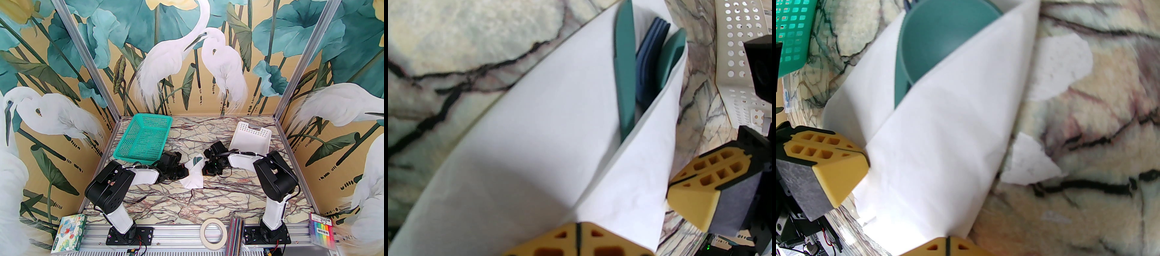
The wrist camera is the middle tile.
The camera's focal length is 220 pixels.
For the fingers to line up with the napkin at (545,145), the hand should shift 0.3 in to the left.
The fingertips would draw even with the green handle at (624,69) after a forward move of 1.5 in.
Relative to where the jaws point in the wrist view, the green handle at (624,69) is 2.3 in up.
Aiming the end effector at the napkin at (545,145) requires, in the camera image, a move up.
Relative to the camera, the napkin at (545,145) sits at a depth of 3.1 in.
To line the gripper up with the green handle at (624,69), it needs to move 1.1 in to the right.
